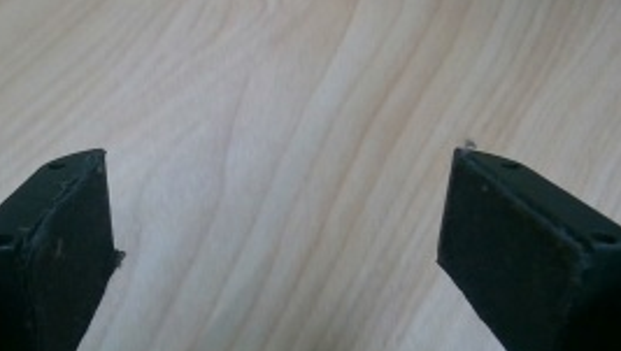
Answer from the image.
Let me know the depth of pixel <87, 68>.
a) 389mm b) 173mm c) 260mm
b)
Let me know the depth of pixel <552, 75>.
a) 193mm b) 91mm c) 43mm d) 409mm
a)
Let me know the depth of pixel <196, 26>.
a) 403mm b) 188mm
b)
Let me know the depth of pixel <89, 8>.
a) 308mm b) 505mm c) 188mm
c)
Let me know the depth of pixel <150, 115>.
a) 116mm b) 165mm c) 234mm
b)
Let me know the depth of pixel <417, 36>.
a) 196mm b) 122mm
a)
